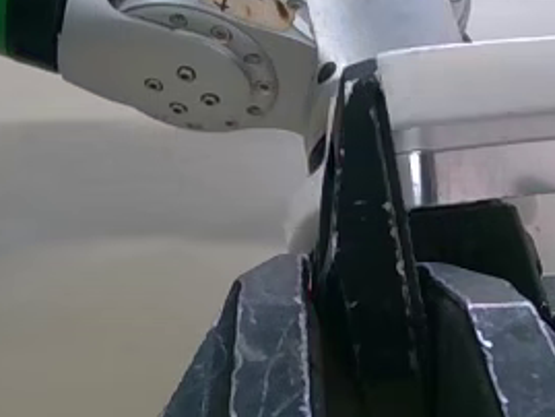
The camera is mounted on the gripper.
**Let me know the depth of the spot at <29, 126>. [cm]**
Roughly 32.1 centimetres

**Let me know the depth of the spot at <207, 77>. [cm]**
Roughly 23.9 centimetres

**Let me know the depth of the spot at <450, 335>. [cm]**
Roughly 8.1 centimetres

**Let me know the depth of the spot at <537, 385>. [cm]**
Roughly 6.8 centimetres

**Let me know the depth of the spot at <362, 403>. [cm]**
Roughly 8.6 centimetres

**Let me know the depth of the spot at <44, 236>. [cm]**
Roughly 27.4 centimetres

